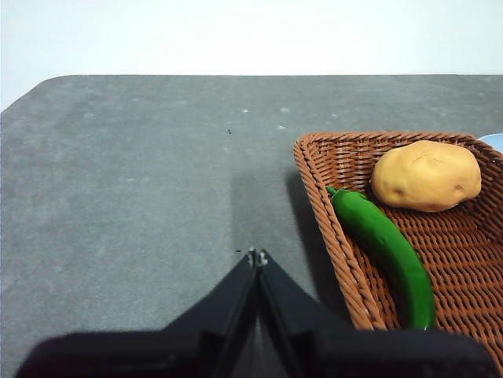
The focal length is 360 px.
What's the grasp width for the potato?
Somewhere near 6.3 centimeters.
Say the depth of the chili pepper.
Maybe 26.9 centimeters.
